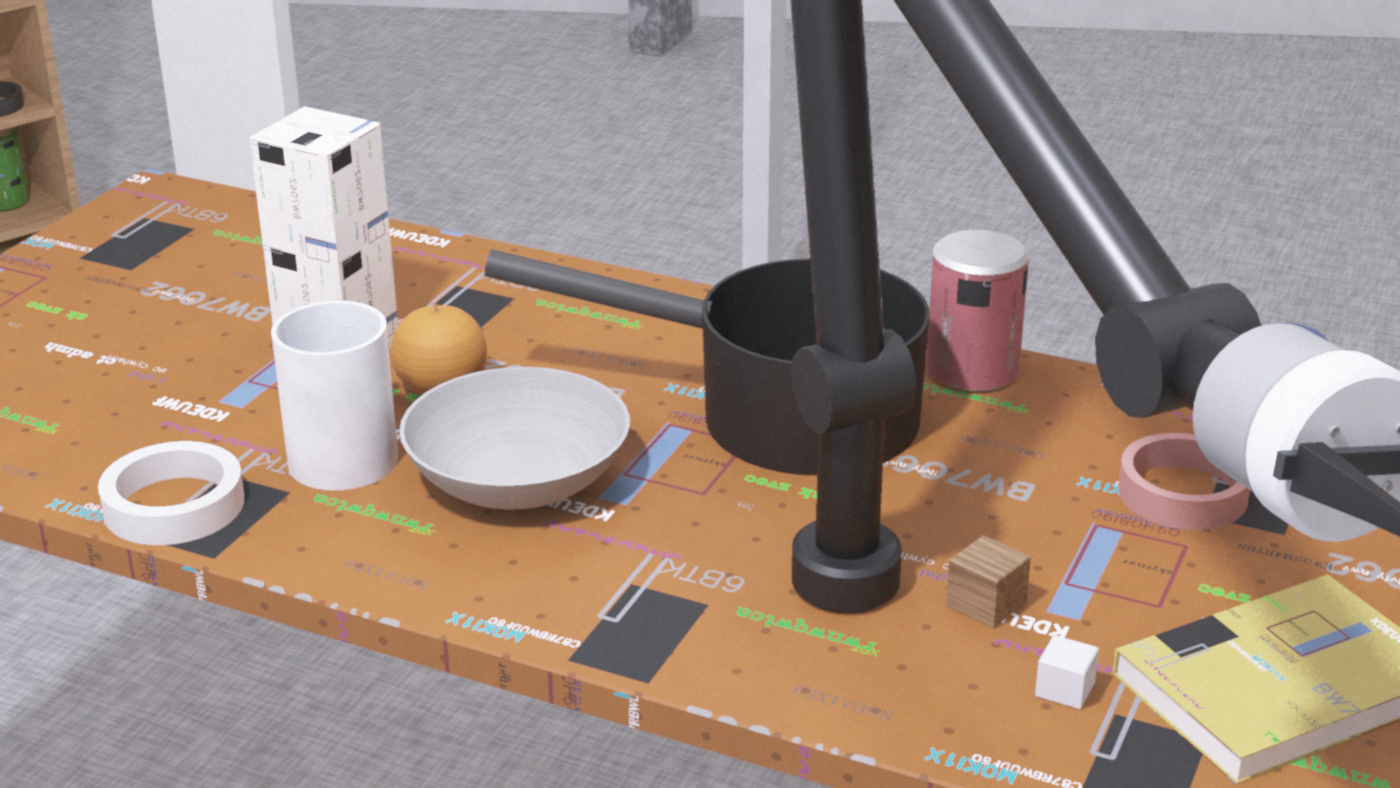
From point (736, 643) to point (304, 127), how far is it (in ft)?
1.807

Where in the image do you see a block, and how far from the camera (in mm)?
[1066, 672], 1257 mm

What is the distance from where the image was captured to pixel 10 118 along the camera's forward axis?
3.080m

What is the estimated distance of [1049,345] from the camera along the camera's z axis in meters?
3.218

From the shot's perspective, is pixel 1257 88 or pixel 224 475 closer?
pixel 224 475

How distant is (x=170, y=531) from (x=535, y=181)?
2395 mm

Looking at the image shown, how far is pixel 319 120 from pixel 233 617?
1176 mm

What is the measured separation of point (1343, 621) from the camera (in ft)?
4.298

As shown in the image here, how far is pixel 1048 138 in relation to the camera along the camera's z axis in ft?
3.421

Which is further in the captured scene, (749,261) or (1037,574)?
(749,261)

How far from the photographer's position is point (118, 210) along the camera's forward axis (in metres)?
1.902

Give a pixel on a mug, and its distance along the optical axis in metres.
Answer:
(335, 394), 1.446 metres

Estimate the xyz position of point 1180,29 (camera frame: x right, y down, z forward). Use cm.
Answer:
(104.5, -79.2, 443.4)

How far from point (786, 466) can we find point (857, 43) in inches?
15.24

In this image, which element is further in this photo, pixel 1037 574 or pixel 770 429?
pixel 770 429

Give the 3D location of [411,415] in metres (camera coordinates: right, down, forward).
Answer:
(-0.211, 0.016, 1.489)

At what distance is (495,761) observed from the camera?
2.363m

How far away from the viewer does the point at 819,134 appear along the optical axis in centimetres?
123.1

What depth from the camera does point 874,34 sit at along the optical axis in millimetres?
4424
